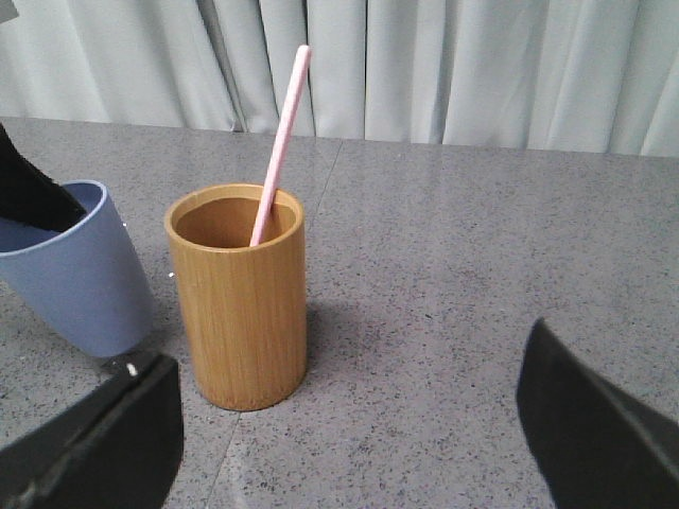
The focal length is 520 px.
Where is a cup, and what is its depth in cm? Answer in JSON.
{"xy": [241, 292], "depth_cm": 29.6}
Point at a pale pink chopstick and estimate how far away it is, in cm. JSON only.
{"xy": [298, 79], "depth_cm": 31.9}
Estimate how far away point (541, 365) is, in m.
0.10
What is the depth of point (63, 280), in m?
0.32
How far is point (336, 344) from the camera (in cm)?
40.3
